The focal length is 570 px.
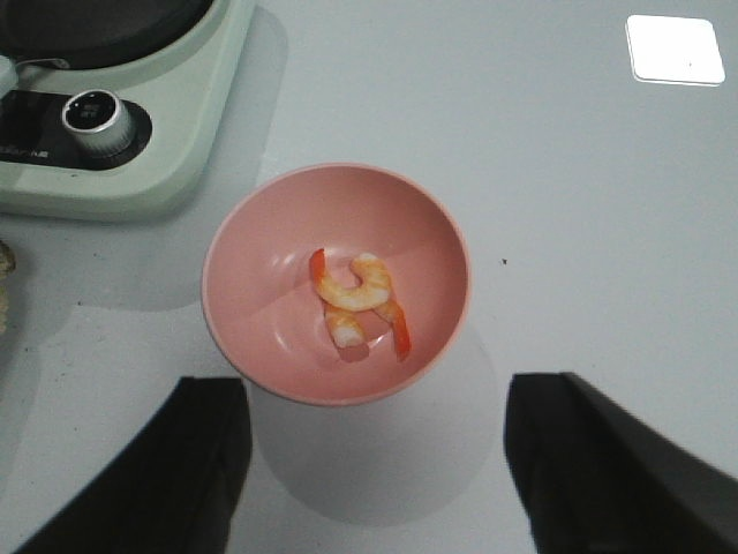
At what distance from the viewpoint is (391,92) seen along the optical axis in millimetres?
420

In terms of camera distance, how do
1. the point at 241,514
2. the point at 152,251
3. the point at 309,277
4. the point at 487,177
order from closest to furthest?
the point at 241,514 < the point at 309,277 < the point at 152,251 < the point at 487,177

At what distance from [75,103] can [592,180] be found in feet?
1.05

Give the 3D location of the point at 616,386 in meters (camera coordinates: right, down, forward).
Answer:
(0.139, 0.068, 0.317)

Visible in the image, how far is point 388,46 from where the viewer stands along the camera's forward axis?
17.41 inches

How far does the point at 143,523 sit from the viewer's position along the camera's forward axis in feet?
0.24

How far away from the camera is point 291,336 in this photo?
0.32 m

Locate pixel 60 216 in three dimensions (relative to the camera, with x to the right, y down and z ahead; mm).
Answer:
(-180, -28, 338)

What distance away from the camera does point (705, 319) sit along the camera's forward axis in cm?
33.6

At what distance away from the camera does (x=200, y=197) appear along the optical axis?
0.38 meters

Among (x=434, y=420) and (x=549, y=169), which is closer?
(x=434, y=420)

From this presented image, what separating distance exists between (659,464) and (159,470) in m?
0.07

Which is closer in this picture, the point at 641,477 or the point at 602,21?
the point at 641,477

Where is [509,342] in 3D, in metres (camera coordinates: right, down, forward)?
(0.083, 0.045, 0.329)

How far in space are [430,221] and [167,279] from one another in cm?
16.5

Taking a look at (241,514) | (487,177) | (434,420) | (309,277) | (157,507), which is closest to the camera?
(157,507)

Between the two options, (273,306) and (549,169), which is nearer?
(273,306)

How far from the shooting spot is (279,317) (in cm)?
31.9

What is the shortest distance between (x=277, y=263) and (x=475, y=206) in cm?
13.6

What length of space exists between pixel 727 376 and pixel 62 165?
1.270 ft

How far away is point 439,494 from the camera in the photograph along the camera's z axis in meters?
0.29

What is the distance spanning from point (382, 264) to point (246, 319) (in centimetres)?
8.5

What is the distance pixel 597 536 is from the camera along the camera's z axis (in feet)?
0.25
